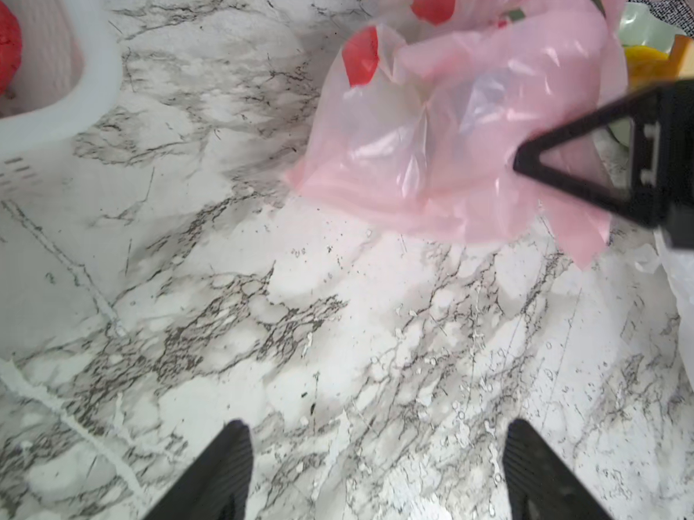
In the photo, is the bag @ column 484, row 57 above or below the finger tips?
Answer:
Above
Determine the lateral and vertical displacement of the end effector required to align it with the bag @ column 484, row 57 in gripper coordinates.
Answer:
Right 5.9 cm and up 6.6 cm
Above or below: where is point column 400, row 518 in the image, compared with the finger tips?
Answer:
Below
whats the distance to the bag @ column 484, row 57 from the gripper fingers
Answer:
Around 17.7 cm
